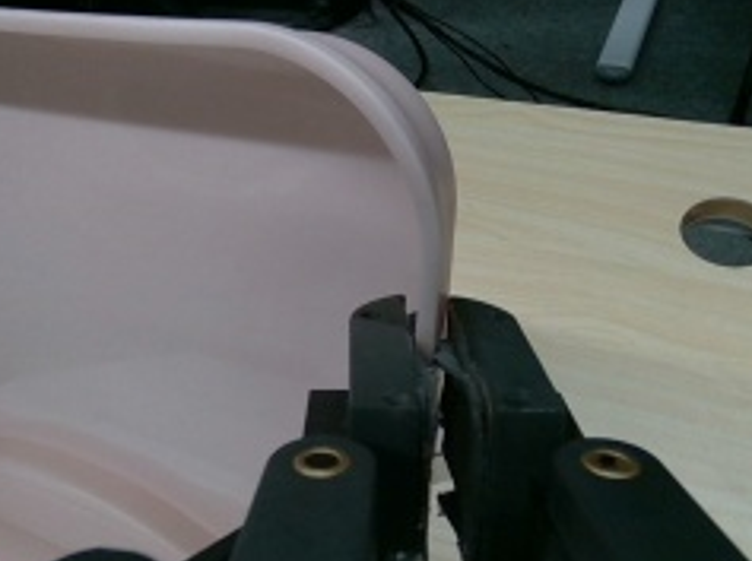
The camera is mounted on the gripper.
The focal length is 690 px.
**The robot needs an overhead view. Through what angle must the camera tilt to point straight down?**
Approx. 39 degrees

